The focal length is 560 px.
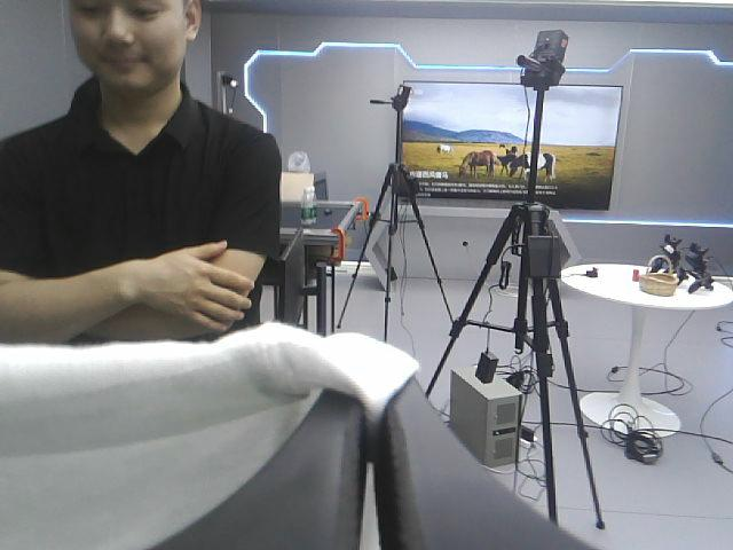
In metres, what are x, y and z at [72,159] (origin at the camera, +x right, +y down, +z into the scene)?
(-0.427, -0.129, 0.833)

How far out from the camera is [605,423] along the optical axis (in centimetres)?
264.1

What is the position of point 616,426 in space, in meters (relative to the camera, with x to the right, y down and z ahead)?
(1.160, 0.823, 2.633)

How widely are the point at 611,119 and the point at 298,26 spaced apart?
2.55 m

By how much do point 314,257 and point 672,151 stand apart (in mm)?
3286

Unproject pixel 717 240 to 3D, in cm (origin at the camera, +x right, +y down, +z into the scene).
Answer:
(270.9, -6.4, 439.4)

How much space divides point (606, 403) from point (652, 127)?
2454 millimetres

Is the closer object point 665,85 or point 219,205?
point 219,205

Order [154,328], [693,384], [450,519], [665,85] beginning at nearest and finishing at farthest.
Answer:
1. [450,519]
2. [154,328]
3. [693,384]
4. [665,85]

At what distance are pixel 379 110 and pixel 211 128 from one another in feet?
12.67

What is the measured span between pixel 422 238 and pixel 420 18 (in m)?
1.75

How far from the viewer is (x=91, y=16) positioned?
2.419 ft

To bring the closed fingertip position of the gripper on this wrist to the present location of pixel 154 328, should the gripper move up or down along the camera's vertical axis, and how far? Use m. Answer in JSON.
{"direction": "down", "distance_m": 0.081}

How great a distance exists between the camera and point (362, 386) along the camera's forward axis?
0.10m

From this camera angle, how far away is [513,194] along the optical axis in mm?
4572

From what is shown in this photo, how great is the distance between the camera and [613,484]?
7.393ft

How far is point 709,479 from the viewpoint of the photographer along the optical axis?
2270 millimetres

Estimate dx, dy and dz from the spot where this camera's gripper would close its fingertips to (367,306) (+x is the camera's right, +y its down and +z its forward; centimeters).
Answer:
(1.3, 43.1, 438.0)

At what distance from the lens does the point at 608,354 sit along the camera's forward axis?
3.45m

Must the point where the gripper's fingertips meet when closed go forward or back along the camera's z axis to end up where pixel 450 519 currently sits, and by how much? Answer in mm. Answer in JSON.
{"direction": "back", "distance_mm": 57}

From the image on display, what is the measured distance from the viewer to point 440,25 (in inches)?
174.96

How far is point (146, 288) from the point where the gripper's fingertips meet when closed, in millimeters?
705

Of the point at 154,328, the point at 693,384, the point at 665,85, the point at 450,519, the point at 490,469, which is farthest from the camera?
the point at 665,85

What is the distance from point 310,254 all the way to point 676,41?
3.46 meters

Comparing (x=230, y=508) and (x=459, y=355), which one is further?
(x=459, y=355)

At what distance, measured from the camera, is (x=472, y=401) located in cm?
252.8

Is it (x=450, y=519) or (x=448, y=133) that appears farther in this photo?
(x=448, y=133)
